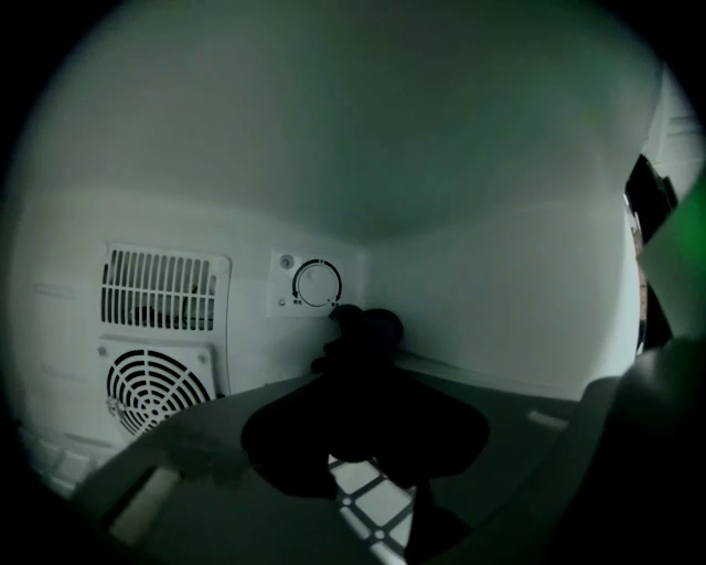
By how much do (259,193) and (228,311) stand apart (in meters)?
0.080

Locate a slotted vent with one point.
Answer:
(166, 290)

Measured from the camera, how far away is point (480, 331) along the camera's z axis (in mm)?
86

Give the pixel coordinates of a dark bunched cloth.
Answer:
(361, 340)

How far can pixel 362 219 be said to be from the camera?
0.384ft

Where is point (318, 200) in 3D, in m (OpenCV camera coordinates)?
(-0.026, -0.055, 0.097)

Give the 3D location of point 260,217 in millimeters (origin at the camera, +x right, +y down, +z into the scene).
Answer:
(-71, -50, 104)

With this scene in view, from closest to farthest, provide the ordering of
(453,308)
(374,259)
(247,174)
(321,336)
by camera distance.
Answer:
(247,174) → (453,308) → (321,336) → (374,259)

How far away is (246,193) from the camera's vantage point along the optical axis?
0.083 metres

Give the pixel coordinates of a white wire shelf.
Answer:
(370, 500)

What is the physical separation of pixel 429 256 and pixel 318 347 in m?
0.117

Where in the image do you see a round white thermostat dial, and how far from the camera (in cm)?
(319, 286), 13.9 cm

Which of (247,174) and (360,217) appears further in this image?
(360,217)

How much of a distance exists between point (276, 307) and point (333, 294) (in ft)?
0.165

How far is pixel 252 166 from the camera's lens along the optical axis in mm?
63

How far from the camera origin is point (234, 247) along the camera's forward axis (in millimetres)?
98

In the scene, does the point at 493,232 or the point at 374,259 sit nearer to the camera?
the point at 493,232

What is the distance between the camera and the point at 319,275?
0.455 ft

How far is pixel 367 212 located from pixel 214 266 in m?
0.111

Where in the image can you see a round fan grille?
(153, 386)

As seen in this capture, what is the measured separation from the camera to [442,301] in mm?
108

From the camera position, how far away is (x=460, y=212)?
0.300ft
